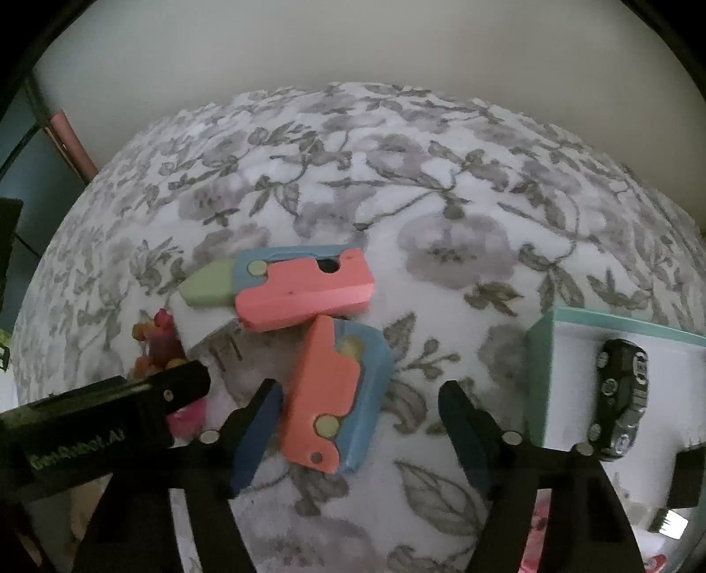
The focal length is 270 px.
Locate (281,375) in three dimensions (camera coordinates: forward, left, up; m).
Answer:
(0.139, 0.040, -0.035)

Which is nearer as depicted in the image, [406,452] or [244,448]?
[244,448]

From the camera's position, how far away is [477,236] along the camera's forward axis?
0.156 meters

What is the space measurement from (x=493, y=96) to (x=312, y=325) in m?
0.406

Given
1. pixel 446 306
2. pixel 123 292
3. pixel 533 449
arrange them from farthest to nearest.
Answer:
pixel 123 292, pixel 446 306, pixel 533 449

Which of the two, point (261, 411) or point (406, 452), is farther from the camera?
point (406, 452)

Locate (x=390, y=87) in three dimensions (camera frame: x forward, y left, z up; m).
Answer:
(0.279, -0.046, 0.307)

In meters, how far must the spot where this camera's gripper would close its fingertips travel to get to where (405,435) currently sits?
0.034

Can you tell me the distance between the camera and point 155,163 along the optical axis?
28.3 centimetres

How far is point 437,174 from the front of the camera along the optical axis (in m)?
0.187

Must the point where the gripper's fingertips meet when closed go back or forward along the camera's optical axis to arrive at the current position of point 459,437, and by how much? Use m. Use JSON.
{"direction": "back", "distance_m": 0.045}

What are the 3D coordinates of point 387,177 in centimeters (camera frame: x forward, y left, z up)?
(18.7, -2.3, 10.0)

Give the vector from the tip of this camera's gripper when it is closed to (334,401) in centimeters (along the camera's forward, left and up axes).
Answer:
(-1.7, 1.1, -0.3)

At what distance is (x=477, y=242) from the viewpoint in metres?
0.156

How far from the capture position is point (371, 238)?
0.169 metres

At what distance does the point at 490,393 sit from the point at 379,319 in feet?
0.237

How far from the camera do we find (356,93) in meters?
0.277

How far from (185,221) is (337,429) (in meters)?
0.217

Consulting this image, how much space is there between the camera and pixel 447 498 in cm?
10.5

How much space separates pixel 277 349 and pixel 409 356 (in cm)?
7.2

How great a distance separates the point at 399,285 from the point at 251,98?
43.6cm

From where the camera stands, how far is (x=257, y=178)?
202 millimetres

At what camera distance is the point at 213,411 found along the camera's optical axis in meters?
0.133

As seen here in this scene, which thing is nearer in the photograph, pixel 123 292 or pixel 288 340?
pixel 288 340

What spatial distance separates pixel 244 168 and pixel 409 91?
0.782 ft

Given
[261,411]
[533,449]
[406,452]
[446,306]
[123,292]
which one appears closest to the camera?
[533,449]

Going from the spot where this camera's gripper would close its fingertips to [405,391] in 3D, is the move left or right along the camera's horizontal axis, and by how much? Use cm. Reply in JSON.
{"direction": "right", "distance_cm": 2.3}
